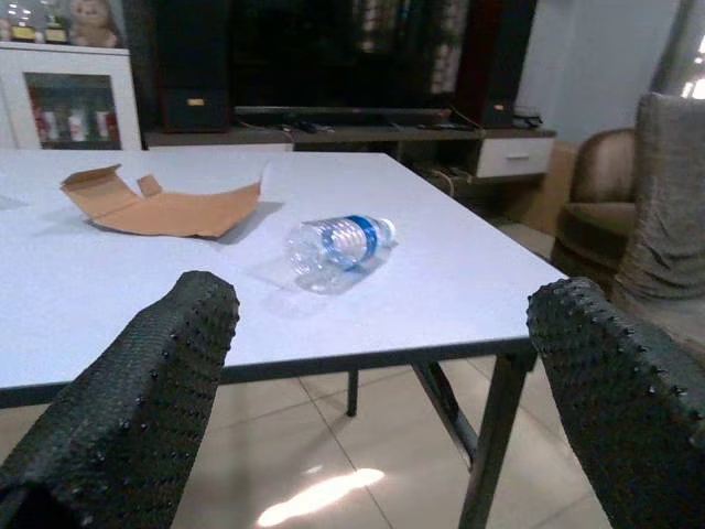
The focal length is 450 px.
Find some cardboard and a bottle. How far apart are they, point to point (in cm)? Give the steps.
Cardboard: pixel (104, 197), depth ≈ 52.4 cm
Bottle: pixel (328, 247), depth ≈ 43.9 cm
Gap across the image ≈ 27.6 cm
Depth gap = 52.4 − 43.9 = 8.5 cm
Straight-line distance = √(gap across the image² + depth gap²) = √(27.6² + 8.5²) = 28.9 cm
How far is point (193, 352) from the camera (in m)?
0.08
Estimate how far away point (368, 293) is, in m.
0.41
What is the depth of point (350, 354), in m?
0.34
